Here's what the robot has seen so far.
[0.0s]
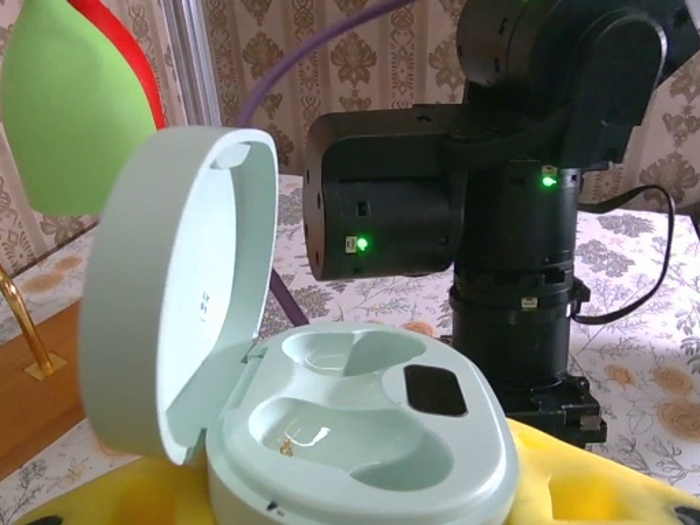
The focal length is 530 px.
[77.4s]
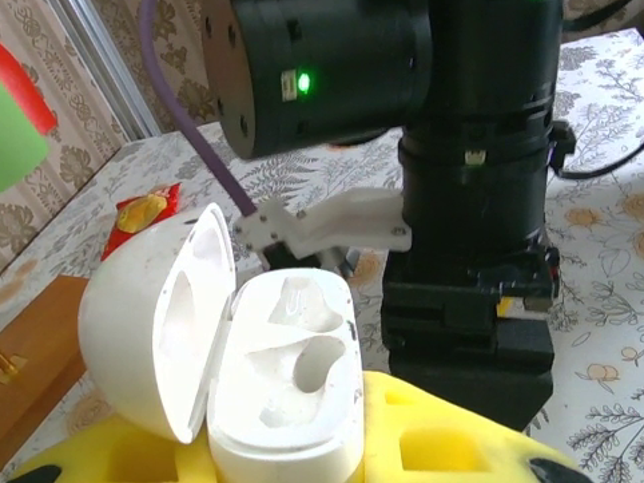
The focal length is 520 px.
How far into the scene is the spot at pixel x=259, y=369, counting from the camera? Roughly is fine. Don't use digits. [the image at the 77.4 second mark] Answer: Eight centimetres
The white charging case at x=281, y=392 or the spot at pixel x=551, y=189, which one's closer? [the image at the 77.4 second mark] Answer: The white charging case at x=281, y=392
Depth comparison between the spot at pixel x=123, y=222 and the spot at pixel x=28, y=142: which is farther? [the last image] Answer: The spot at pixel x=123, y=222
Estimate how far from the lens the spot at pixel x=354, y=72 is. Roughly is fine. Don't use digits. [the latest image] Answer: Fifteen centimetres
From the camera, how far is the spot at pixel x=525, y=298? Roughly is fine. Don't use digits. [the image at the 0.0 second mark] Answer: Twenty-four centimetres
